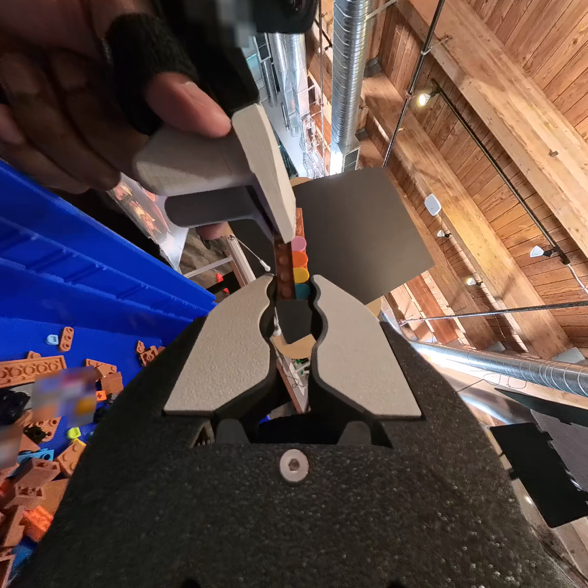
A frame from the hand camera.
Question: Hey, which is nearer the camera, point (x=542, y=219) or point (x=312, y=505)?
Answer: Point (x=312, y=505)

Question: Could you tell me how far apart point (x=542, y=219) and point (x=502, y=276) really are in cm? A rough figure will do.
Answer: Roughly 74cm

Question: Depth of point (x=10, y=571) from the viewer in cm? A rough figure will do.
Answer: Roughly 12cm

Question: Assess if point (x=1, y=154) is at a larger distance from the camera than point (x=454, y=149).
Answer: No

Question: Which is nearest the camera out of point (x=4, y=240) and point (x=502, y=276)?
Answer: Point (x=4, y=240)

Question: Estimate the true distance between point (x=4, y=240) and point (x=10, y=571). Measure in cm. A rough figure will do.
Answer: Roughly 17cm

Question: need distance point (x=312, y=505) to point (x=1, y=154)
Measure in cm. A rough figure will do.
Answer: Roughly 18cm

